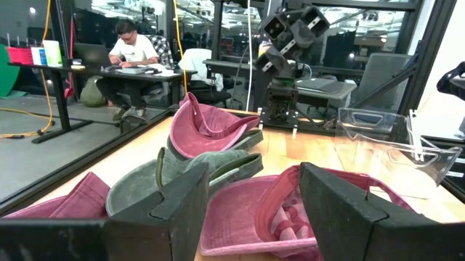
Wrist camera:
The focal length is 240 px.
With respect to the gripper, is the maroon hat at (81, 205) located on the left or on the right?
My answer: left.
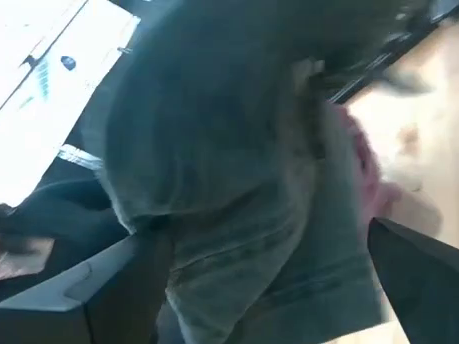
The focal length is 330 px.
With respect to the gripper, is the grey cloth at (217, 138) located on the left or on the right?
My answer: left.
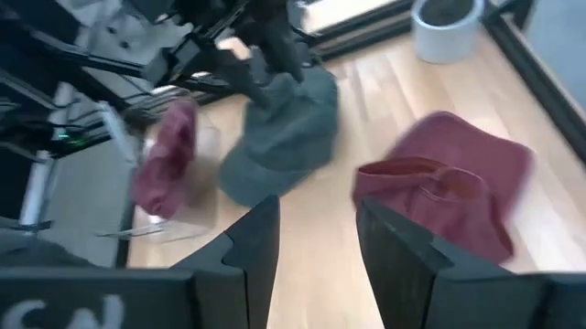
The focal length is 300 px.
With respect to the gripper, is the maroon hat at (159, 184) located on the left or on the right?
My answer: left.
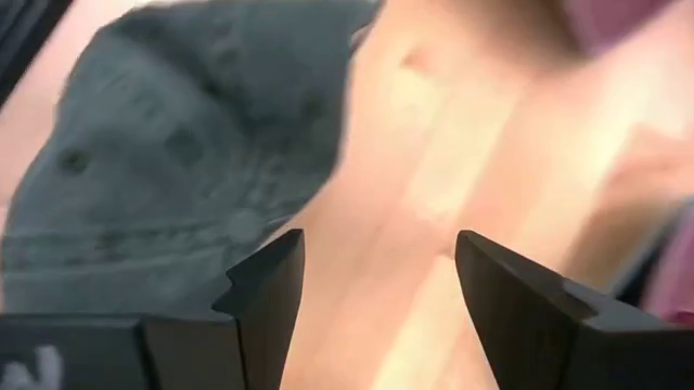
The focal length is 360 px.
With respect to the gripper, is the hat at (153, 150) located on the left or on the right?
My answer: left.
